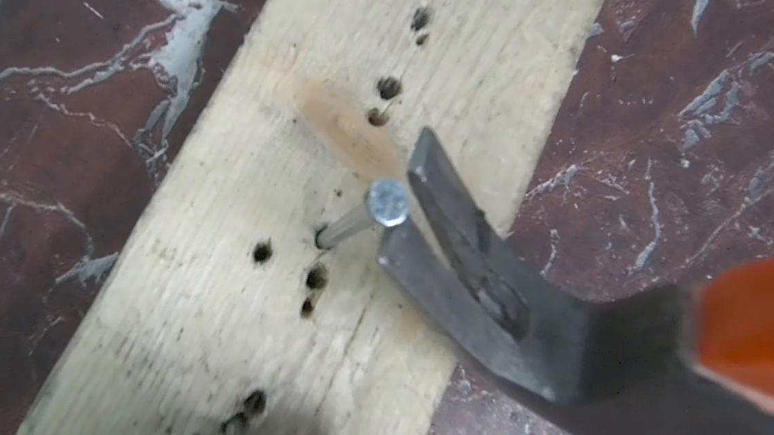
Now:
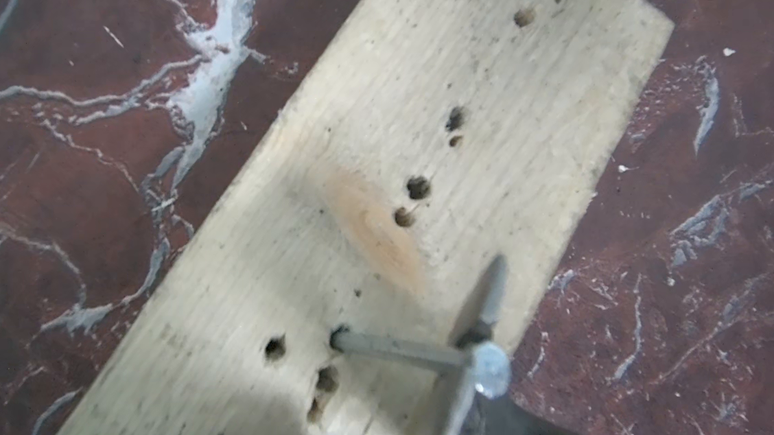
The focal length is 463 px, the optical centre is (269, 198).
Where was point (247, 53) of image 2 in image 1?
[219, 6]
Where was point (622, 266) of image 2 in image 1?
[628, 154]
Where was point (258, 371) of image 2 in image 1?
[247, 274]
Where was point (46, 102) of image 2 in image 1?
[38, 78]
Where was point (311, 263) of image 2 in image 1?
[286, 163]
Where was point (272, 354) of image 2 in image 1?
[260, 258]
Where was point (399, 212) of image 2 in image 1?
[372, 113]
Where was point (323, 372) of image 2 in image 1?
[313, 272]
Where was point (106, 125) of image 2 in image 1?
[95, 90]
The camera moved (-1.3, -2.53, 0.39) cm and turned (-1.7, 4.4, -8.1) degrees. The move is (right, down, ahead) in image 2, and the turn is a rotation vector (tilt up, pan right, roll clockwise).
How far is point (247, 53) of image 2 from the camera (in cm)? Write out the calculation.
Same point in image 1: (219, 6)
Lens distortion: small, but non-square pixels can throw off triangulation
Estimated depth: about 15.6 cm
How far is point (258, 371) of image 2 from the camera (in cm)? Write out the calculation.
Same point in image 1: (247, 274)
Lens distortion: small, but non-square pixels can throw off triangulation
Estimated depth: about 10.3 cm
